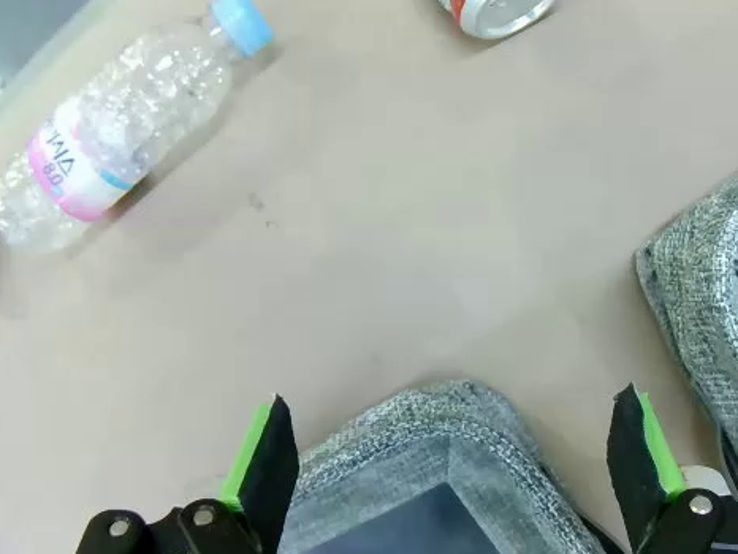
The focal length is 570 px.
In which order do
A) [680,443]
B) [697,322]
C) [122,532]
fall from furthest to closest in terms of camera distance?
[680,443] > [697,322] > [122,532]

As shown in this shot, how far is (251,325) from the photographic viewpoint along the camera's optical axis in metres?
0.263

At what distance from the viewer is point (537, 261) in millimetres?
234

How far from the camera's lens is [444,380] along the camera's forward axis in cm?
23.9

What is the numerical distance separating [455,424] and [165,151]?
0.200 metres

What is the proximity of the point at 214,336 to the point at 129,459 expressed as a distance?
8.7 cm

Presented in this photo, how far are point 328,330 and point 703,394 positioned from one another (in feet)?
0.521

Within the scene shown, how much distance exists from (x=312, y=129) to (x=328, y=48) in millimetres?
43

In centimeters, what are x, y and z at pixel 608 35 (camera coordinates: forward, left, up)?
(23.4, -11.0, 11.2)

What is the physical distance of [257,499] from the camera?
115 millimetres

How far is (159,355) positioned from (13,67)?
167.7 cm

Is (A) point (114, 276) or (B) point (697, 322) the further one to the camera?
(A) point (114, 276)

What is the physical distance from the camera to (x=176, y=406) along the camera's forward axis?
27.0 centimetres

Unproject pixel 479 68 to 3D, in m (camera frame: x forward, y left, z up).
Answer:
(0.248, -0.049, 0.095)

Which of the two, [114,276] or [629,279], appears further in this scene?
[114,276]

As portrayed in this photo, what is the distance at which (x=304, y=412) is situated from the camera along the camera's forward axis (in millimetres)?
253

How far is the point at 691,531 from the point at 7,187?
1.022 feet

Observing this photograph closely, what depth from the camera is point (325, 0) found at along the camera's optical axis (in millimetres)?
270

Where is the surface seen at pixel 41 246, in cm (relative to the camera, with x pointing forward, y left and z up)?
(27.6, 17.7, 1.5)

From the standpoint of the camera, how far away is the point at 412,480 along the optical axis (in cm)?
22.8

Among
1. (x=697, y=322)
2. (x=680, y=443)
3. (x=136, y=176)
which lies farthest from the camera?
(x=136, y=176)

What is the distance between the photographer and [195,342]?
0.270 m

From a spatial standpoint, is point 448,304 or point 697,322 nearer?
point 697,322
